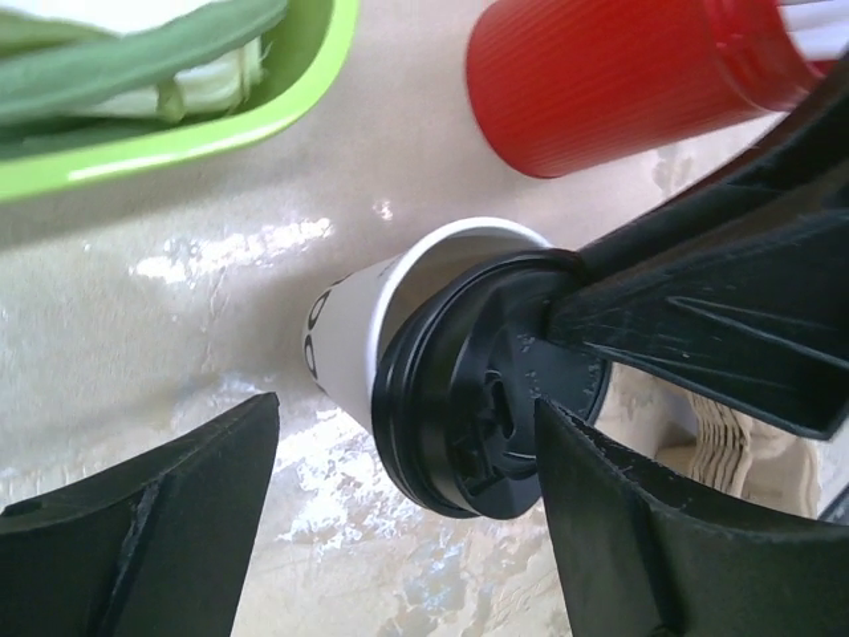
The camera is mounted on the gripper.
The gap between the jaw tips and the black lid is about 20 millimeters.
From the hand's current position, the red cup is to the right.
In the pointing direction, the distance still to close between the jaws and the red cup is 149 millimeters.
